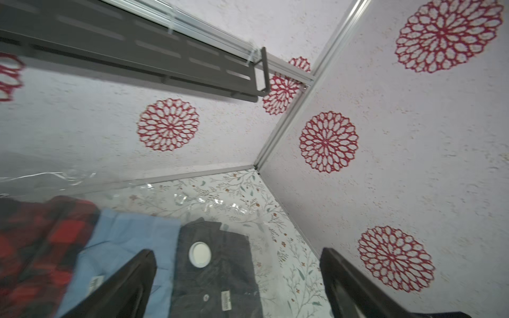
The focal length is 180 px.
- camera depth of the red plaid shirt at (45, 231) (cm): 33
- left or right from the gripper to the red plaid shirt: left
